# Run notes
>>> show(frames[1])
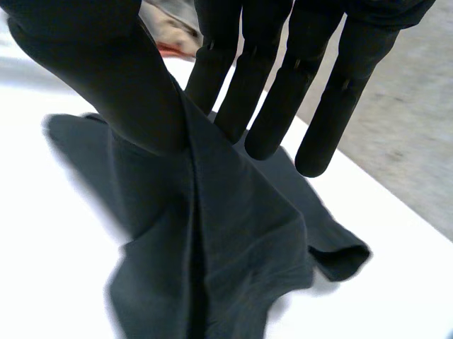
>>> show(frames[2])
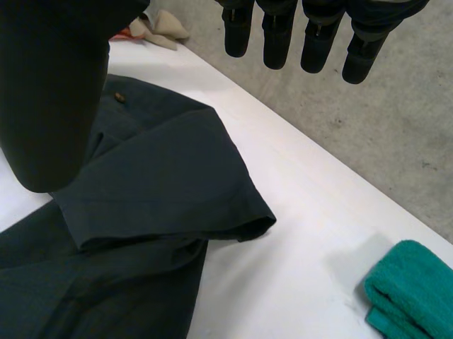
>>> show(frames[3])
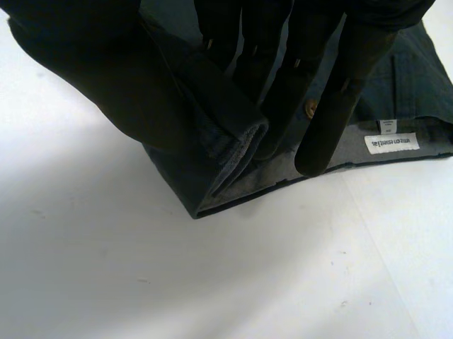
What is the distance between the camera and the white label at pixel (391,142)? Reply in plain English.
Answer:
The scene depth at the white label at pixel (391,142) is 9.9 inches.
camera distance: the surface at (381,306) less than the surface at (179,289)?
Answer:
No.
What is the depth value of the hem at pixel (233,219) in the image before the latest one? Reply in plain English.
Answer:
By my estimate, the hem at pixel (233,219) in the image before the latest one is 13.7 inches from the camera.
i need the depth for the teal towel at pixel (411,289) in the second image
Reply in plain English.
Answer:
By my estimate, the teal towel at pixel (411,289) in the second image is 13.3 inches from the camera.
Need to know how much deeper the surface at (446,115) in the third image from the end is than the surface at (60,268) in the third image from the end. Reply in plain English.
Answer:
Along the optical axis, the surface at (446,115) in the third image from the end is offset behind the surface at (60,268) in the third image from the end by 11.7 inches.
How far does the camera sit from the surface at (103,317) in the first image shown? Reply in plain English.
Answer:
In camera coordinates, the surface at (103,317) in the first image shown has a depth of 9.0 inches.
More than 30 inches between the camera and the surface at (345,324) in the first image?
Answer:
No.
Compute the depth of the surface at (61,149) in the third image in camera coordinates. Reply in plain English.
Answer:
The surface at (61,149) in the third image sits 6.7 inches from the camera.
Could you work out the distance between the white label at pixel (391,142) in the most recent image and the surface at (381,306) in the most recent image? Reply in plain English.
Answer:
The white label at pixel (391,142) in the most recent image and the surface at (381,306) in the most recent image sit about 5.5 inches from each other.
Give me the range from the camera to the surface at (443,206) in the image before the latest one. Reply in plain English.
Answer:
From the lens, the surface at (443,206) in the image before the latest one is about 23.5 inches away.
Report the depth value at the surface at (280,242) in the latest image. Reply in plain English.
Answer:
The surface at (280,242) in the latest image sits 7.7 inches from the camera.
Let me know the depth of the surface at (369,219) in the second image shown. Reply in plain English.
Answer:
The surface at (369,219) in the second image shown is at a depth of 21.0 inches.
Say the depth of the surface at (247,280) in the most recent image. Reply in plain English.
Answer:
The distance from the camera to the surface at (247,280) in the most recent image is 7.2 inches.
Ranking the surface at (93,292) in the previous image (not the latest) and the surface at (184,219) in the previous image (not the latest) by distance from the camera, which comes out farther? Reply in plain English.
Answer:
Looking at the surface at (93,292) in the previous image (not the latest) and the surface at (184,219) in the previous image (not the latest), the one further back is the surface at (184,219) in the previous image (not the latest).
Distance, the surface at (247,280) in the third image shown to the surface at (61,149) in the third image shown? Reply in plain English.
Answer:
The 3D distance between the surface at (247,280) in the third image shown and the surface at (61,149) in the third image shown comes to 5.7 inches.
